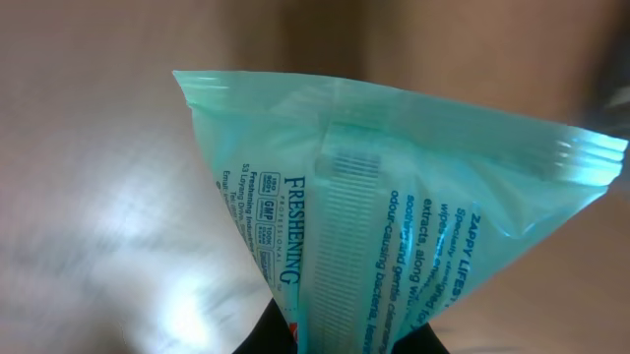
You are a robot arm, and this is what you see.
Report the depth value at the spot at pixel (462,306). 28.3 cm
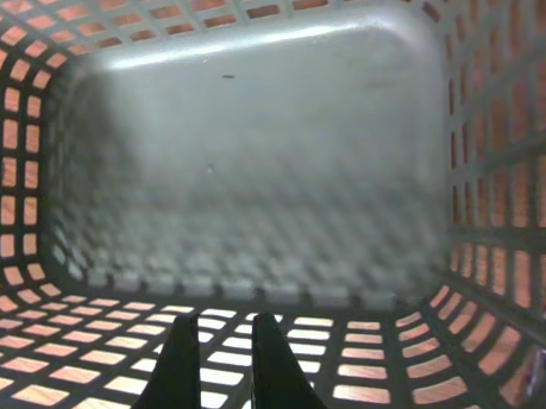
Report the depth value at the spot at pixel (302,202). 25.4 cm
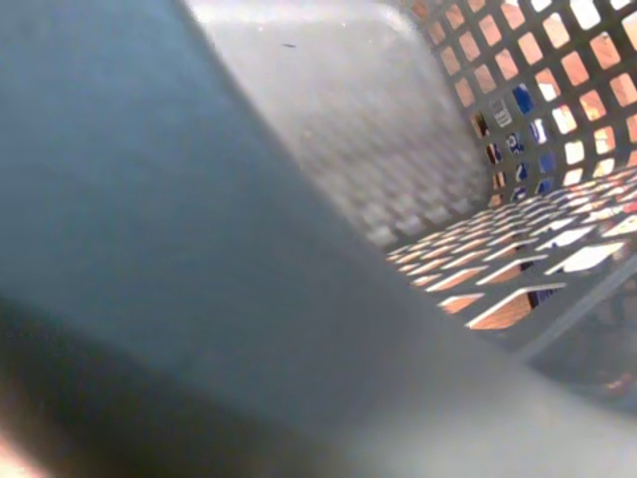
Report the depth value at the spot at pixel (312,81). 36.9 cm
